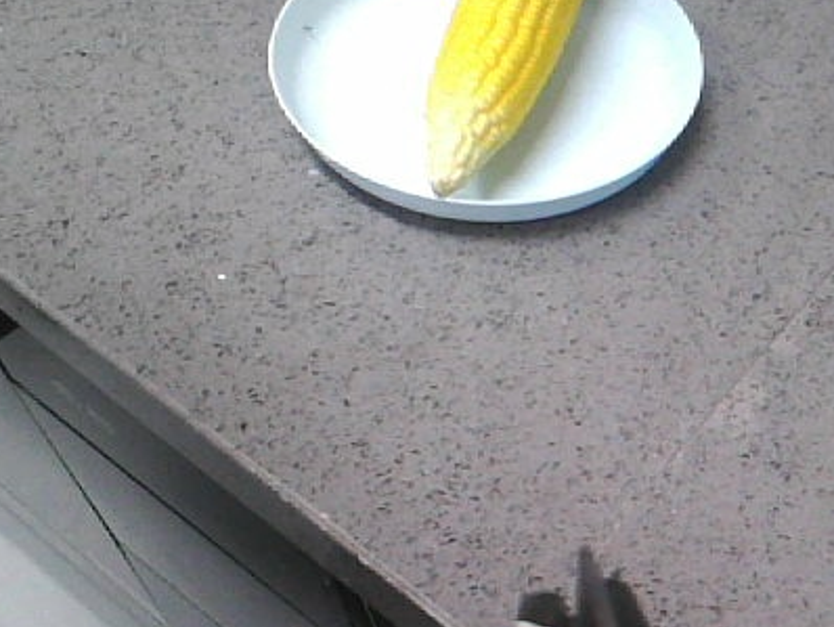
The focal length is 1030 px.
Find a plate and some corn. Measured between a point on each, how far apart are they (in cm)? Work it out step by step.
Plate: pixel (353, 47), depth ~ 46.6 cm
Corn: pixel (516, 11), depth ~ 41.2 cm
Difference in the image plane ~ 7.6 cm
Depth difference = 46.6 - 41.2 = 5.4 cm
Total distance = sqrt(difference in the image plane**2 + depth difference**2) = sqrt(7.6**2 + 5.4**2) = 9.3 cm
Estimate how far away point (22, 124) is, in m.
0.427
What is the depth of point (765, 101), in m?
0.468
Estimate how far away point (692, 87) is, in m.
0.442
